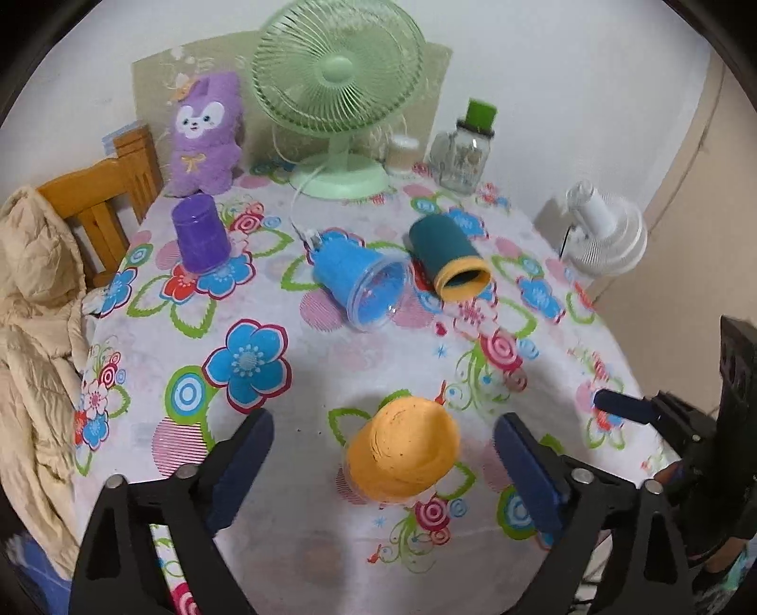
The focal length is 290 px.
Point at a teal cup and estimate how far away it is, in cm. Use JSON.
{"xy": [447, 258], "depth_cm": 29.7}
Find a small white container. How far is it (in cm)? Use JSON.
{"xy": [402, 149], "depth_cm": 46.0}
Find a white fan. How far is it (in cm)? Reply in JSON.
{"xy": [603, 232], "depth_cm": 59.5}
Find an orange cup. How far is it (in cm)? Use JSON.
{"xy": [402, 449], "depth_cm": 14.9}
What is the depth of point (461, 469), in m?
0.22
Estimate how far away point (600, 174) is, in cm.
66.3
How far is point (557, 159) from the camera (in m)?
0.61
